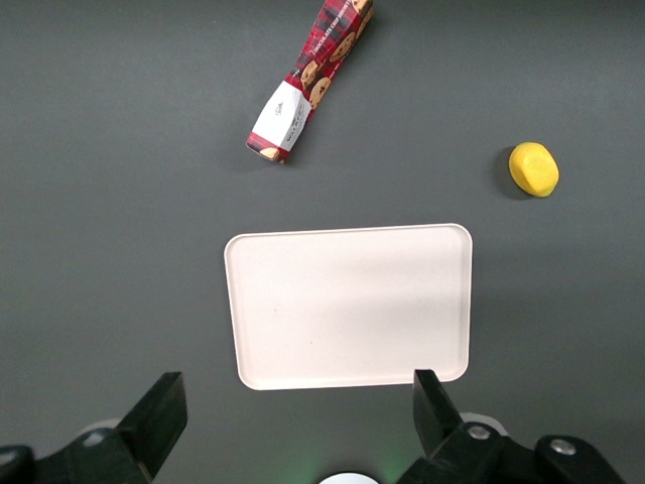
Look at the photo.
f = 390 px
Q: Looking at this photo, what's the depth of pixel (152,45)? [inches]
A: 20.3 in.
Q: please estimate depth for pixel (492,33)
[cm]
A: 50.6 cm.
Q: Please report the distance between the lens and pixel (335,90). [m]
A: 0.526 m.
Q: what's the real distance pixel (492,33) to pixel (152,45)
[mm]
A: 447 mm.
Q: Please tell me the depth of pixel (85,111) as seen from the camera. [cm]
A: 53.1 cm.
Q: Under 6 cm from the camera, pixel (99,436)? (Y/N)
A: N.
